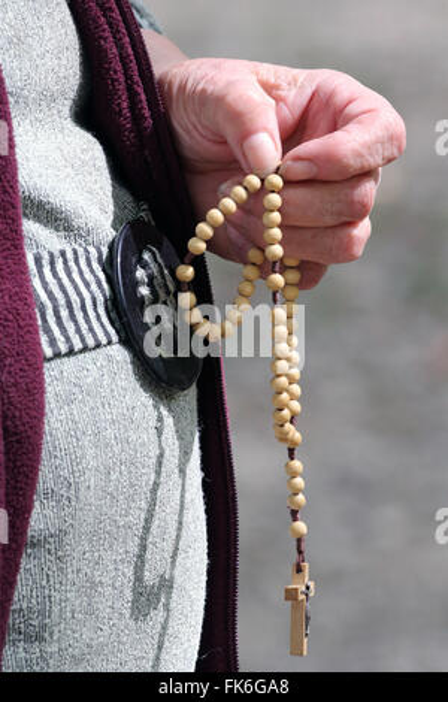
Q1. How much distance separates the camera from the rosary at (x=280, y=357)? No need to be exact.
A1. About 77 cm.

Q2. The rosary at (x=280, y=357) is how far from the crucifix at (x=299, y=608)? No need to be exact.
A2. It's about 12 cm.

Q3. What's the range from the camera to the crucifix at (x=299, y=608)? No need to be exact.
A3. About 78 cm.

